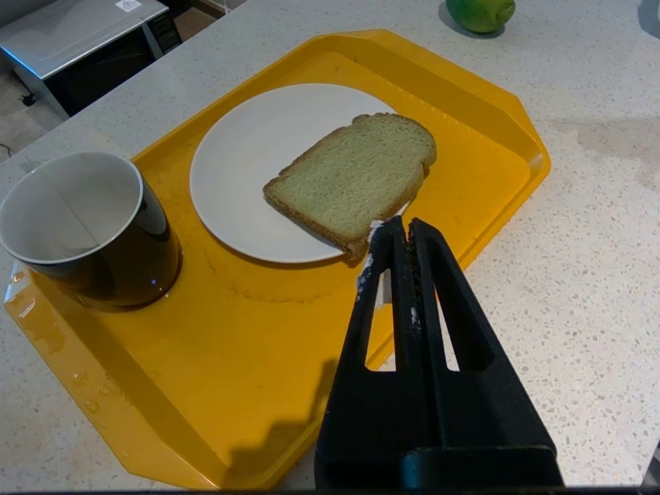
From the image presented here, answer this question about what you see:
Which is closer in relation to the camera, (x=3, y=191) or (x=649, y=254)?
(x=649, y=254)

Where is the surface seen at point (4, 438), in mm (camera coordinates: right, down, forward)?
(-214, 126, 306)

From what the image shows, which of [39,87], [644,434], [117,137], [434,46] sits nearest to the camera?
[644,434]

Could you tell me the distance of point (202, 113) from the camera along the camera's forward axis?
0.458 meters

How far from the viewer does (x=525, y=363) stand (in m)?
0.305

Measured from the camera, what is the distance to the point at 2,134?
6.198ft

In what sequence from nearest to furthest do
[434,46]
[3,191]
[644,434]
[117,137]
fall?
[644,434]
[3,191]
[117,137]
[434,46]

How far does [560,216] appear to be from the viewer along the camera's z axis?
1.209 ft

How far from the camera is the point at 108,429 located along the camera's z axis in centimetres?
29.2

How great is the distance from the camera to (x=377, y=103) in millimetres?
436

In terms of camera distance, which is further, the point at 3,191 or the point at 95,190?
the point at 3,191

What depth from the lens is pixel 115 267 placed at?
0.313 metres

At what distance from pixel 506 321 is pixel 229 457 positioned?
0.217 metres

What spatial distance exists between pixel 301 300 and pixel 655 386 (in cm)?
26.4

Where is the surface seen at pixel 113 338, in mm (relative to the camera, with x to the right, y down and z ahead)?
(-164, 69, 349)

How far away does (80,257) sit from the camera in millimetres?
294

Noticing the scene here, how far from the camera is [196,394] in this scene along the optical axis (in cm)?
32.2

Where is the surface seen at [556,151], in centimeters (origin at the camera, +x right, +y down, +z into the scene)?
(21.9, -9.3, 41.0)

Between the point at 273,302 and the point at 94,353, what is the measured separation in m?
0.130

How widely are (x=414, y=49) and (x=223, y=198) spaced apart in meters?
0.257

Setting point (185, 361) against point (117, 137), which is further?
point (117, 137)

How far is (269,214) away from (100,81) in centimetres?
161.4

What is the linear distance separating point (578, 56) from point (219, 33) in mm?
425
